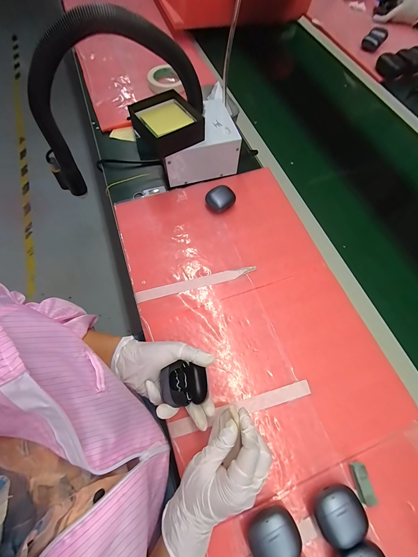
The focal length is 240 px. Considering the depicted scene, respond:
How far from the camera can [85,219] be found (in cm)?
167.8

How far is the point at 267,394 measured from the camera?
1.146 feet

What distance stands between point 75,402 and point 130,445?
0.087 metres

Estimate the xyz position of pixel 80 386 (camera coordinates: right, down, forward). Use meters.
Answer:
(-0.123, 0.104, 0.226)

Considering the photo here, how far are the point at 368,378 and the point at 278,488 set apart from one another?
0.662 feet

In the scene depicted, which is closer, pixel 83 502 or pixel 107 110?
pixel 83 502

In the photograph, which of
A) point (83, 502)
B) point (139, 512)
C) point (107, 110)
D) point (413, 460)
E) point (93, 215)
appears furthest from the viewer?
point (93, 215)

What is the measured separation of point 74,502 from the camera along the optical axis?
198mm

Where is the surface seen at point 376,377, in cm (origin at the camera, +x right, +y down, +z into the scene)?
(25.4, 15.1, 36.4)

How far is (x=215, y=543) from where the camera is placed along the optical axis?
0.918 ft

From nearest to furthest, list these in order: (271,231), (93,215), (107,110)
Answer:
(271,231) → (107,110) → (93,215)

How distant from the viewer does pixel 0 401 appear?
6.12 inches

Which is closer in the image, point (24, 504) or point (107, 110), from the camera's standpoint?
point (24, 504)

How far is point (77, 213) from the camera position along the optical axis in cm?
165.2

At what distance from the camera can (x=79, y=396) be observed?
0.738 ft

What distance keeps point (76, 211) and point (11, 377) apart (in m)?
1.766

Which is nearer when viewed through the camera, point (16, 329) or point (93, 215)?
point (16, 329)

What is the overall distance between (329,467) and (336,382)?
109 mm

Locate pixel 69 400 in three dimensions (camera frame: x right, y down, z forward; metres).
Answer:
(-0.129, 0.113, 0.219)

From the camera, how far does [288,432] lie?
0.329 metres

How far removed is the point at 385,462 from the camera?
32.0 centimetres

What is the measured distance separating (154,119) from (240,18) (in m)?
0.553

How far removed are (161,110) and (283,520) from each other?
663 mm
